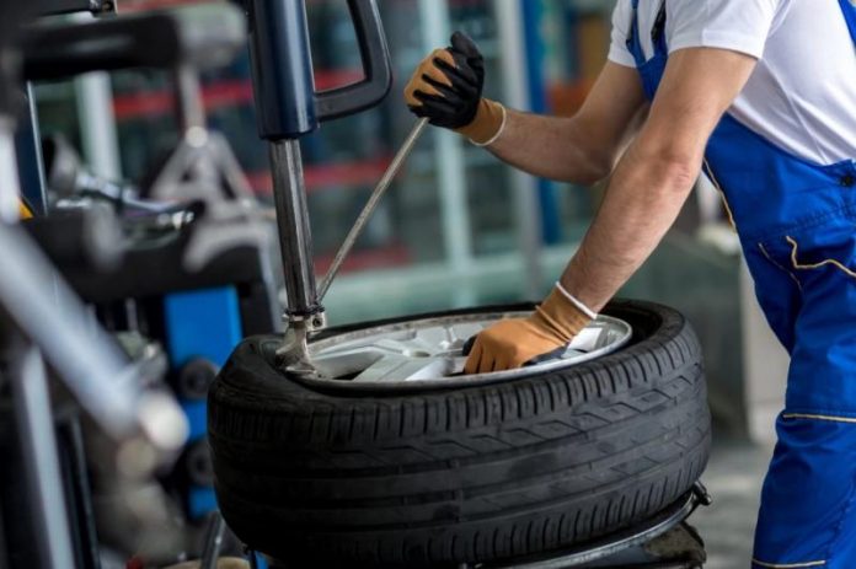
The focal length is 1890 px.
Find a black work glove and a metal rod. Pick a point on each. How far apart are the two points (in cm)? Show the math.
Black work glove: at (455, 91), depth ≈ 254.1 cm
Metal rod: at (372, 204), depth ≈ 229.8 cm
Difference across the image ≈ 19.3 cm
Depth difference = 254.1 - 229.8 = 24.3 cm
Total distance = sqrt(difference across the image^2 + depth difference^2) = sqrt(19.3^2 + 24.3^2) = 31.0 cm
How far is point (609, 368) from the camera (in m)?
2.045
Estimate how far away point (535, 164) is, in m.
2.695
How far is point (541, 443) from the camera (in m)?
1.994
